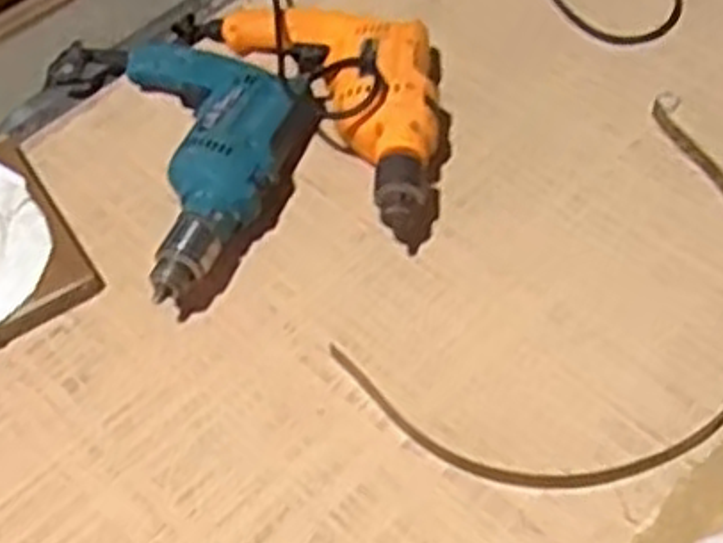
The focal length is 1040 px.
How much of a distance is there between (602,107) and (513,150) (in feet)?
0.299

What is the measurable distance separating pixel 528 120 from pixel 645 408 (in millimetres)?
304

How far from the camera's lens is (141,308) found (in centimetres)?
81.3

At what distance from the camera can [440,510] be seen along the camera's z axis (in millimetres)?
703

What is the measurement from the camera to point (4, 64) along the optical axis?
2.036 metres

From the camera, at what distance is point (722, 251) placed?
799 millimetres

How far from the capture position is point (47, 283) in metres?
0.832

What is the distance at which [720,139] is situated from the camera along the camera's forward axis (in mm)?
862

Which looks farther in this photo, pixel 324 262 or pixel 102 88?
pixel 102 88

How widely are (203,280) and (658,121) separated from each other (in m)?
0.407

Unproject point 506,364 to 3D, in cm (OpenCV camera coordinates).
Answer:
(10.7, 6.8, 76.0)

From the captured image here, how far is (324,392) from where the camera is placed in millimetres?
765

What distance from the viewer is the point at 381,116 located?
84.4 centimetres

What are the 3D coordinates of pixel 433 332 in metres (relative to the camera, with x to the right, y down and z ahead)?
(0.055, 0.046, 0.785)

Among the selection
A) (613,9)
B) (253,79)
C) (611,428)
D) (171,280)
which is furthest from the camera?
(613,9)

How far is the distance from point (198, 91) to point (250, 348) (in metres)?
0.245

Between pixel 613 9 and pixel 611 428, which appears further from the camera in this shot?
pixel 613 9

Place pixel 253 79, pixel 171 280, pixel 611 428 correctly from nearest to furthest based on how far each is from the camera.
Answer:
pixel 611 428 < pixel 171 280 < pixel 253 79

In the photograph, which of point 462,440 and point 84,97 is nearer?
point 462,440

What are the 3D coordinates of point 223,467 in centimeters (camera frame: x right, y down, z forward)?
(-9.8, 13.9, 73.7)

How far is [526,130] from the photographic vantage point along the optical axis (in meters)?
0.904

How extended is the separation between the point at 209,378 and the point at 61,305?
141 millimetres

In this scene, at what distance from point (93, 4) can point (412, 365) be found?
154.6 cm
